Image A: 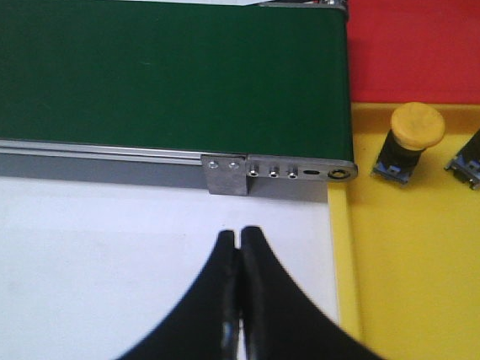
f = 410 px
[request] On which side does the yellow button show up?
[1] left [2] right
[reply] [2]
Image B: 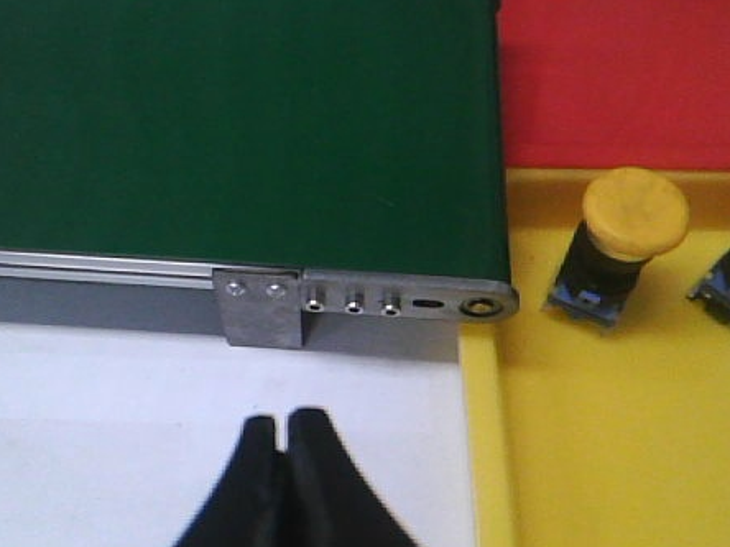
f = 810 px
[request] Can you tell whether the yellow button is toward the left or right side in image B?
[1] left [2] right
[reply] [2]
